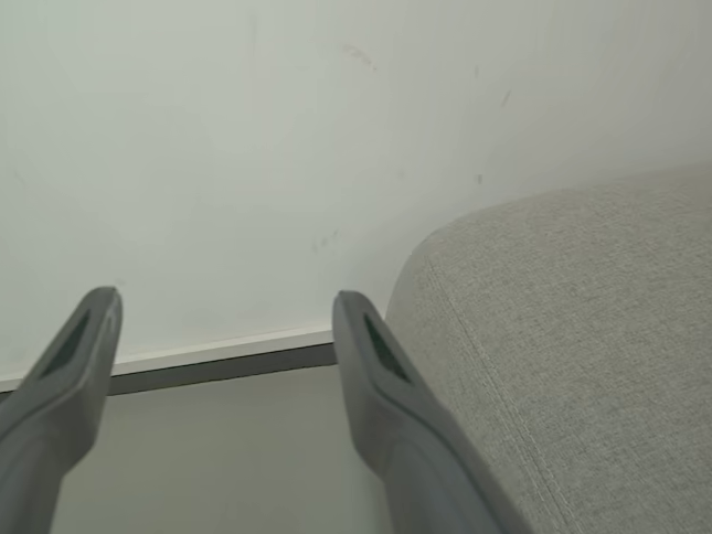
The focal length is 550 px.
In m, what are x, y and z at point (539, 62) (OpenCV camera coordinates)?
(0.197, -0.227, 0.649)

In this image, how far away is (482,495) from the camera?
69 mm

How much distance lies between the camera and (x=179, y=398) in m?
0.790

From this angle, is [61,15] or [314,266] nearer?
[61,15]

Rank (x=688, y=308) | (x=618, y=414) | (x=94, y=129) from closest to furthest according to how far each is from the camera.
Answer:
(x=618, y=414), (x=688, y=308), (x=94, y=129)

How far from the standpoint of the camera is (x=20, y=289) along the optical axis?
68.5cm

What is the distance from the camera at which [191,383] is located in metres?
0.812

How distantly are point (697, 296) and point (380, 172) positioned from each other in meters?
0.419

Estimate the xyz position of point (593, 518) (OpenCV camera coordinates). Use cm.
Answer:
(9.7, 10.5, 24.6)

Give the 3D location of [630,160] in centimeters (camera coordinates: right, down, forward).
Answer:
(32.5, -12.9, 73.1)

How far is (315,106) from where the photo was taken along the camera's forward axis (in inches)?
24.82

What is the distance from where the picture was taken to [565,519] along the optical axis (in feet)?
0.826

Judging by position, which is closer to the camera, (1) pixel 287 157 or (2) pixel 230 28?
(2) pixel 230 28

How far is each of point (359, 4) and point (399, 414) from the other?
0.586 m

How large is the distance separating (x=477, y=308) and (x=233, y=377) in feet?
1.773

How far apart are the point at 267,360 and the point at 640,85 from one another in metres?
0.582

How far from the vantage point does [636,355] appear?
29.6 cm

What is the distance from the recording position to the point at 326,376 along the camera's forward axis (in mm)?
810

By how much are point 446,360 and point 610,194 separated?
0.180 meters

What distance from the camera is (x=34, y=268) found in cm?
67.3

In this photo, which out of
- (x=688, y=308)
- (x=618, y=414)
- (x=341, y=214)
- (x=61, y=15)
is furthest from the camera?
(x=341, y=214)

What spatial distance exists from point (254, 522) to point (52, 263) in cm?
43.0

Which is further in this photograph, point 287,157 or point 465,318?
point 287,157
